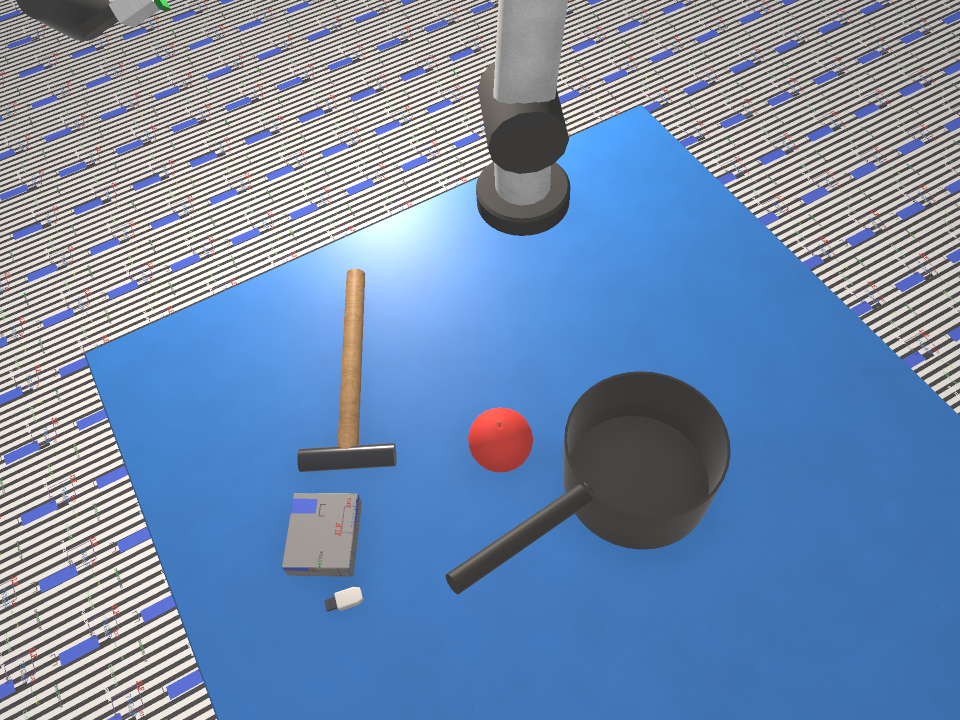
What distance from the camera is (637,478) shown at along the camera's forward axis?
0.943 metres

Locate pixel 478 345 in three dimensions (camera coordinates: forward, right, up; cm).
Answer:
(105.5, -0.2, 1.8)

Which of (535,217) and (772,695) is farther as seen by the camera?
(535,217)

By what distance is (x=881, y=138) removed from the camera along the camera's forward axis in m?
2.138

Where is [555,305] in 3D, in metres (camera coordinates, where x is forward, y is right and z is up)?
(1.082, 0.098, 0.070)

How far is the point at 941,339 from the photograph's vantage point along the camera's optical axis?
1.808m

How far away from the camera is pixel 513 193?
43.94 inches

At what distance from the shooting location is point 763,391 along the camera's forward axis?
39.34 inches

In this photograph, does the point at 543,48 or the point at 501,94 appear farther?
the point at 501,94

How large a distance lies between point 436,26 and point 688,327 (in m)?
1.749

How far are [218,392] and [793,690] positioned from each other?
2.378ft

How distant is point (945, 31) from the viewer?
2348 millimetres

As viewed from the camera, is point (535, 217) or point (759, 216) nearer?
point (535, 217)

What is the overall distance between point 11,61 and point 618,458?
7.849ft

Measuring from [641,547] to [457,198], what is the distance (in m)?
0.561

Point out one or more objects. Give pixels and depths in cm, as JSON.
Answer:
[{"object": "pot", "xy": [629, 466], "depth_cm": 95.1}, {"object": "plug", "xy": [344, 599], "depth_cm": 88.0}]

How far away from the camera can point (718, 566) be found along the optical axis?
34.99 inches

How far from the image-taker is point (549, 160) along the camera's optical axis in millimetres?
1045
